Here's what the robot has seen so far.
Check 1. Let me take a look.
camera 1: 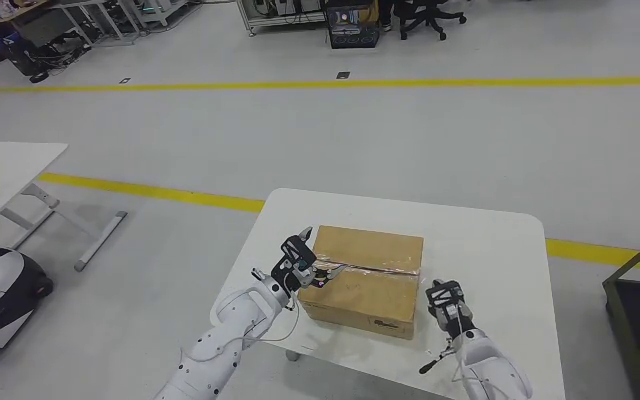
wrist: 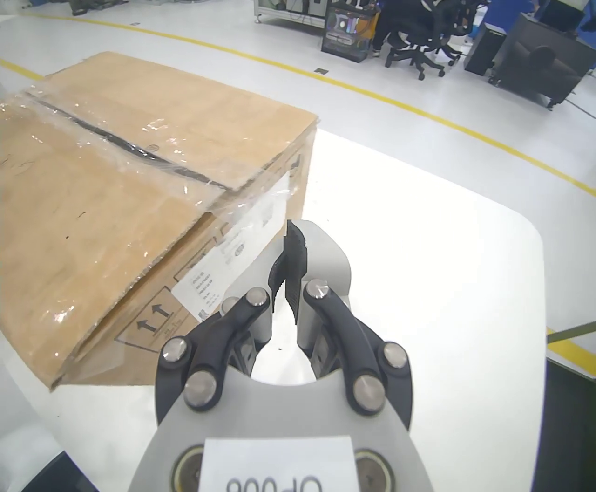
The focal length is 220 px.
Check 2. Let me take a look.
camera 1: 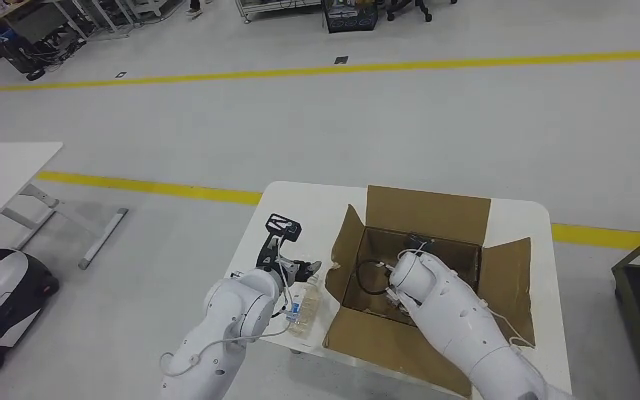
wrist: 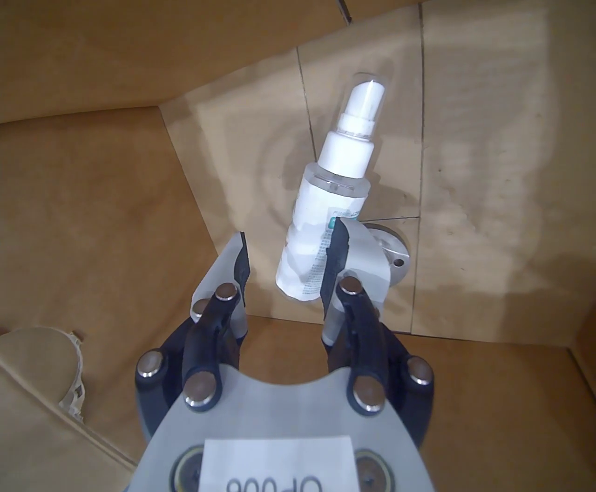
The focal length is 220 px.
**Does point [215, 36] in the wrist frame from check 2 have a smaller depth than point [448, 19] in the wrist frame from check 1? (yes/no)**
Yes.

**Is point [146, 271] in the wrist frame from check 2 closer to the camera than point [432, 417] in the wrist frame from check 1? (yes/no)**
Yes.

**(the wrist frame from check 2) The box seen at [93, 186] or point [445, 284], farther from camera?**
point [445, 284]

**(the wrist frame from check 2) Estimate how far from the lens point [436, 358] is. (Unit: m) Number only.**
0.162

